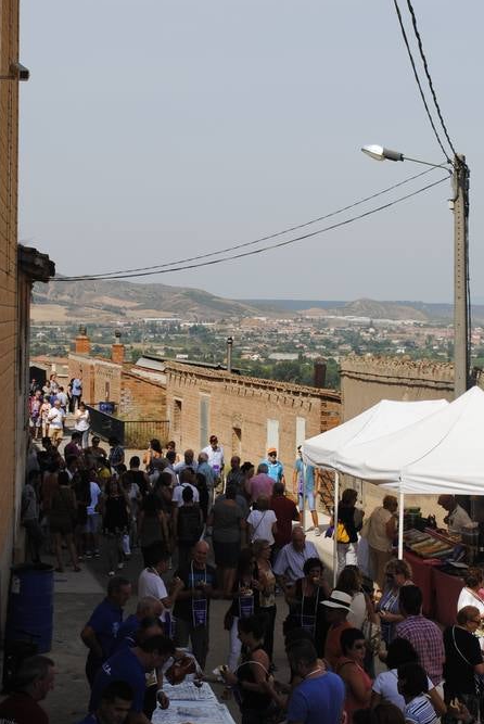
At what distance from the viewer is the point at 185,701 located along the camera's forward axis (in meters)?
9.13

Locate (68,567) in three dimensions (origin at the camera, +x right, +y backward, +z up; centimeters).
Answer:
(-259, -1860, -307)

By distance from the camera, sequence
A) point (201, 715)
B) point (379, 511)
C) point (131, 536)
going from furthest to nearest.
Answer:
point (131, 536)
point (379, 511)
point (201, 715)

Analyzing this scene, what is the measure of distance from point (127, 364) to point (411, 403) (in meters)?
37.5

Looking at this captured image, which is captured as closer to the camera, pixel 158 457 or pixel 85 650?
pixel 85 650

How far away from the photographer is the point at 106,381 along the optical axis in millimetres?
52578

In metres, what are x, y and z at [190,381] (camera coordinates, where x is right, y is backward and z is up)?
(-1.62, -38.84, -0.61)

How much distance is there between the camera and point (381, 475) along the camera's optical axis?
14463 millimetres

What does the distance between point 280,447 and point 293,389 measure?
5.07ft

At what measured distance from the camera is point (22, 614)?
1271cm

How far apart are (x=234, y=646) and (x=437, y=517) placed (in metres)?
11.7

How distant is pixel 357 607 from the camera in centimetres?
1053

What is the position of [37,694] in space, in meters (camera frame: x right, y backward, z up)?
(-1.19, -7.26, -1.94)

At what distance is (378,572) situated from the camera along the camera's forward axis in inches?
657

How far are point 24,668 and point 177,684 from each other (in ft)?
8.26

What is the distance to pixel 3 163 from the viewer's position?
1303 centimetres

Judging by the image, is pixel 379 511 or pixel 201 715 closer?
pixel 201 715

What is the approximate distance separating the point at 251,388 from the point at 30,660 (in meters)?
25.6

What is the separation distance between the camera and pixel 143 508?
1687 cm

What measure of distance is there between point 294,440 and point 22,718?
2298 centimetres

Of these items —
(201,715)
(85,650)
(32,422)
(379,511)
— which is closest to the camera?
(201,715)

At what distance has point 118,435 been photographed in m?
38.0

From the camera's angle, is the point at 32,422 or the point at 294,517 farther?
the point at 32,422
